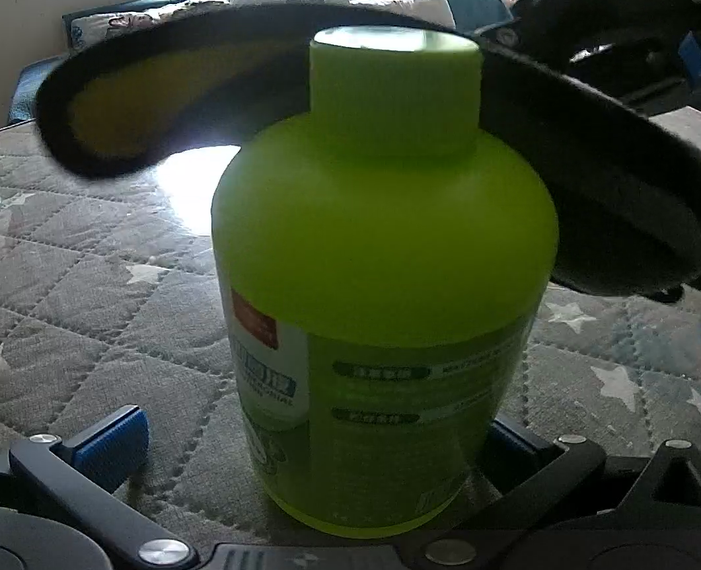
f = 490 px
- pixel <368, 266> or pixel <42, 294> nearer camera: pixel <368, 266>
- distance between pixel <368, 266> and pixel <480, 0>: 2791 millimetres
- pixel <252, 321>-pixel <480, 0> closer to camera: pixel <252, 321>
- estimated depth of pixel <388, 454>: 95 millimetres
